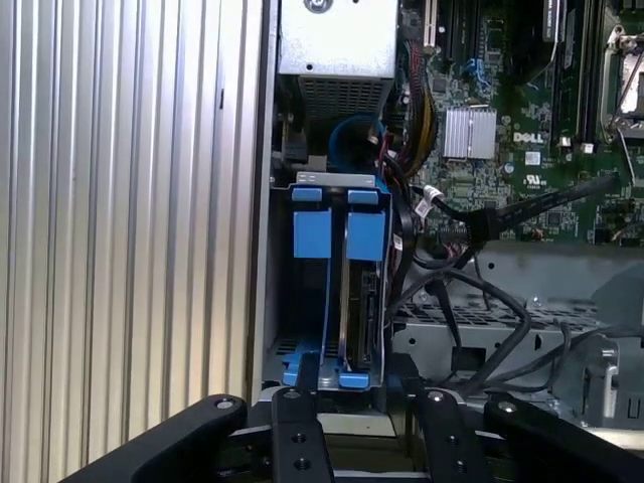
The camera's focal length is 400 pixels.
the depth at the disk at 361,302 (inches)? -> 9.0 in or so.
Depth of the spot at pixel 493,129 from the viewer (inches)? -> Its depth is about 13.5 in.
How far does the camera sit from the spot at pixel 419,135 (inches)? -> Roughly 11.2 in.
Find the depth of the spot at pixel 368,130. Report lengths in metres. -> Approximately 0.287 m.
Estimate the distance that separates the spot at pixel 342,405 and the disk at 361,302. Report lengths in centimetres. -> Estimated: 5.8 cm.
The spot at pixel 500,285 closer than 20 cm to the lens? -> Nope.
